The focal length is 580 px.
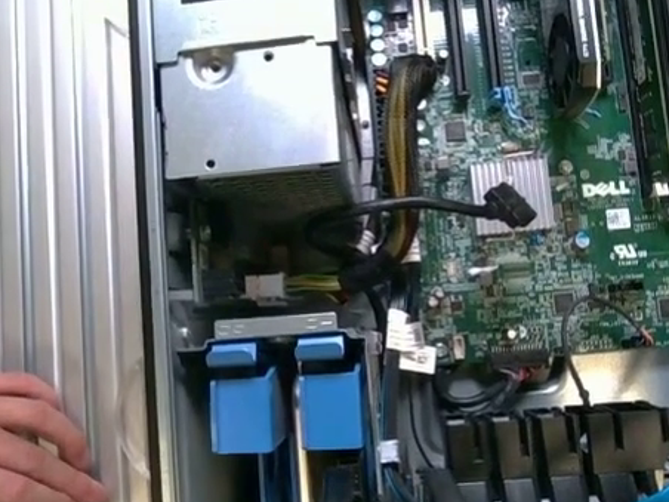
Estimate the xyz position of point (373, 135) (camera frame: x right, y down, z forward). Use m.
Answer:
(0.025, -0.072, 0.365)

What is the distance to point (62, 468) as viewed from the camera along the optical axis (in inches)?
13.55

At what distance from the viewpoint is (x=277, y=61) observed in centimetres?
21.1

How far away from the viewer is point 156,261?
0.20 m

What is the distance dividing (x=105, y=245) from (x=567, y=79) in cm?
30.2

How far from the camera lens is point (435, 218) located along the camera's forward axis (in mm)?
348

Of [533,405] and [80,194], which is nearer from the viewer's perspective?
[533,405]

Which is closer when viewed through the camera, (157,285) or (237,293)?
(157,285)

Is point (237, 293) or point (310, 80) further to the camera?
point (237, 293)

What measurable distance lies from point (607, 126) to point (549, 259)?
87 millimetres

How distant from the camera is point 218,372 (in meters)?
0.21

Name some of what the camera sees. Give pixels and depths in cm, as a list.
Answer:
- grey power-supply box (255, 46): 21.2 cm

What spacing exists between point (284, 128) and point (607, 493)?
8.13 inches

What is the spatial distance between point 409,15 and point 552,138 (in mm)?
115

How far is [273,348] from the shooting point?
217 millimetres

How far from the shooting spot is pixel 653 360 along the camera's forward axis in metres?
0.34

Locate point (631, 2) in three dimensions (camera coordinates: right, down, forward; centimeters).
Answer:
(17.1, -14.4, 33.4)

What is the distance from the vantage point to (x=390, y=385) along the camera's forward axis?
27.1 cm
